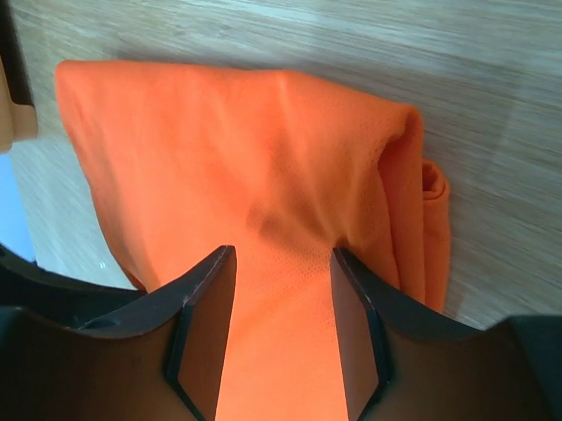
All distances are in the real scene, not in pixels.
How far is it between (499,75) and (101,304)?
11.34 inches

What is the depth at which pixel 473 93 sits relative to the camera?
10.3cm

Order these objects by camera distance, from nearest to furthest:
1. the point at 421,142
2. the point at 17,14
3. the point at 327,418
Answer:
the point at 421,142
the point at 327,418
the point at 17,14

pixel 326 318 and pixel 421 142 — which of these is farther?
pixel 326 318

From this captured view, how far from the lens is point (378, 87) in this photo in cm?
12.3

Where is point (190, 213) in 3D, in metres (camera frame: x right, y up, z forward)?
(-0.046, -0.001, 0.199)

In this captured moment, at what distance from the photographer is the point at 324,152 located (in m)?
0.129

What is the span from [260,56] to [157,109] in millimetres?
65

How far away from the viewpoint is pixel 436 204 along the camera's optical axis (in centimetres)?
11.6

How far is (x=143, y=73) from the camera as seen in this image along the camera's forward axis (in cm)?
19.4

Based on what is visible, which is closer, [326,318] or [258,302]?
[326,318]

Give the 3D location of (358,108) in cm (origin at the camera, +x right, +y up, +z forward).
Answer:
(2.4, 3.1, 11.7)

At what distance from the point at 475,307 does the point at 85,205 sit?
0.366 metres

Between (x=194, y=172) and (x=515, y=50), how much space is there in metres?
0.137

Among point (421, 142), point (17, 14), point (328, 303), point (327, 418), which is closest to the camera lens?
point (421, 142)

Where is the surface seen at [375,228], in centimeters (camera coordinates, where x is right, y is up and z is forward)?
(3.0, -0.6, 12.2)

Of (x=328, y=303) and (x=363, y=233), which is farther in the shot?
(x=328, y=303)

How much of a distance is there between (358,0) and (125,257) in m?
0.230

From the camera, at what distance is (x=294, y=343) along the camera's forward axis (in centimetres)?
17.6

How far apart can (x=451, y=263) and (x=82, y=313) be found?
0.865ft

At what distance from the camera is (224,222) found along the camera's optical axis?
182 millimetres

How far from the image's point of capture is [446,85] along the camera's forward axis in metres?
0.108

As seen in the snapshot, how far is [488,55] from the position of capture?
0.098m
